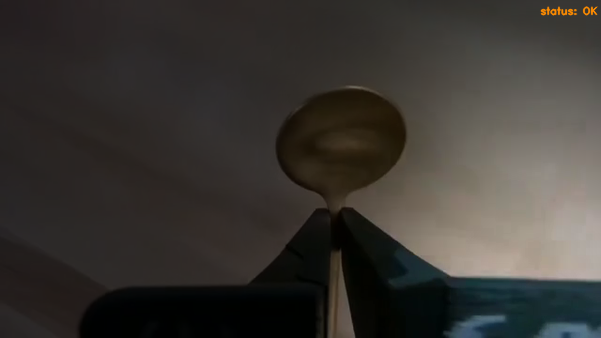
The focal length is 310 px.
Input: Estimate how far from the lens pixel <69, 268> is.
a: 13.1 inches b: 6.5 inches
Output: b
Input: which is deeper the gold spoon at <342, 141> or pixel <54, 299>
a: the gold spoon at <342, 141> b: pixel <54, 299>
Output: b
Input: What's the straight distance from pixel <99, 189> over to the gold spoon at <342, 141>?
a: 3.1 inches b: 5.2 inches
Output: b
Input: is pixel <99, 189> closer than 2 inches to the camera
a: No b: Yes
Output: a
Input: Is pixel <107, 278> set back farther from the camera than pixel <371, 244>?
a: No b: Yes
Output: b
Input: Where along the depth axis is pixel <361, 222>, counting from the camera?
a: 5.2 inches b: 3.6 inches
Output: b
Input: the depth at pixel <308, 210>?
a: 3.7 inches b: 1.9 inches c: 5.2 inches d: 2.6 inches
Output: c
